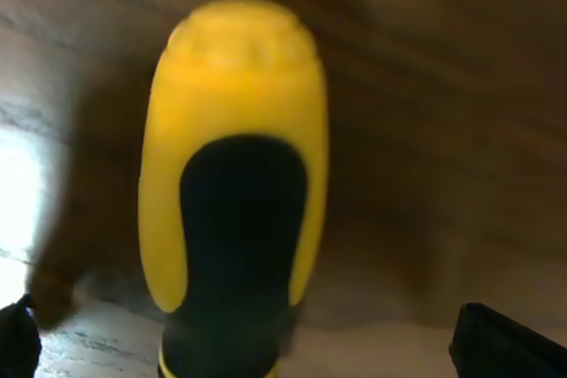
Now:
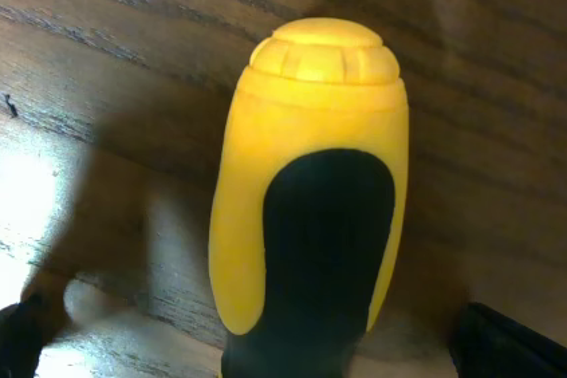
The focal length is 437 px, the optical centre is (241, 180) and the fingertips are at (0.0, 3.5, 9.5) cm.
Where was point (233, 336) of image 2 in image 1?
[166, 314]
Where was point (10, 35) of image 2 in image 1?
out of view
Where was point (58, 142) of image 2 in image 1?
out of view
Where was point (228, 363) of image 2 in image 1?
[165, 340]
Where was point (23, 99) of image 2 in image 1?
out of view
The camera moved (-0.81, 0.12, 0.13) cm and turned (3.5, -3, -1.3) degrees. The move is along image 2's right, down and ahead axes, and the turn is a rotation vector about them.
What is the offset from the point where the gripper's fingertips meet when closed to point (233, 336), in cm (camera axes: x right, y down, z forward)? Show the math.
Match in image 1: (166, 314)
Lens distortion: small
Corrected for the turn = (166, 314) rotated by (-3.5, 3, 1.3) degrees = (185, 341)
Disparity in x = 185 − 233 = -48 px
Pixels from centre = 185 − 241 = -56 px
Depth = (focal length × move right − pixels from centre × move ahead) ÷ disparity = (437 × (-0.81) − (-56) × 0.13) ÷ (-48) = (-353.97 − (-7.28)) ÷ (-48) = -346.69 ÷ (-48) = 7.2 cm
Right of the camera = (x − centre x) × depth ÷ focal length = (233 − 241) × 7.2 ÷ 437 = -0.1 cm
Down from the camera = (y − centre y) × depth ÷ focal length = (336 − 180) × 7.2 ÷ 437 = 2.6 cm
Offset = (right, down, depth) − fingertips = (-0.1, 2.6, 7.2) − (0.0, 3.5, 9.5) = (-0.1, -0.9, -2.3) cm
If I closed now, would that point be between the fingertips? maybe
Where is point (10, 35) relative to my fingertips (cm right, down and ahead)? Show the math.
Match in image 1: out of view, so can't triangulate
Depth by eye ≈ 8.0 cm
Right of the camera = (x − centre x) × depth ÷ focal length = (10 − 241) × 8.0 ÷ 437 = -4.2 cm
Down from the camera = (y − centre y) × depth ÷ focal length = (35 − 180) × 8.0 ÷ 437 = -2.7 cm
Offset = (right, down, depth) − fingertips = (-4.2, -2.7, 8.0) − (0.0, 3.5, 9.5) = (-4.2, -6.2, -1.5) cm
If I closed now, would that point be between the fingertips? no
